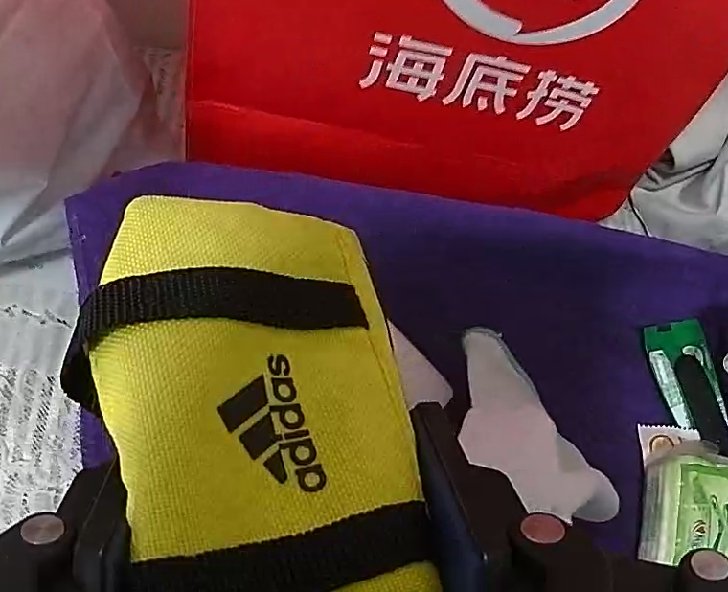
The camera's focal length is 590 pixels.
Prompt: what is distance of the purple cloth seen at (x=569, y=273) to the camera
Roughly is fine.
Response: 277 millimeters

Prompt: Depth check: which is nearer the camera, the point at (x=547, y=34) or the yellow pouch seen at (x=277, y=465)?
Response: the yellow pouch seen at (x=277, y=465)

Prompt: How far does the camera sit from the point at (x=269, y=300)? Roughly is fine.
Response: 101 millimeters

Prompt: How much is the distance from the purple cloth seen at (x=569, y=273) to the yellow pouch seen at (x=277, y=465)? Roughly is fine.
Response: 225 millimeters

Prompt: I want the one farther from the camera, the point at (x=715, y=169) or the point at (x=388, y=161).
Response: the point at (x=715, y=169)

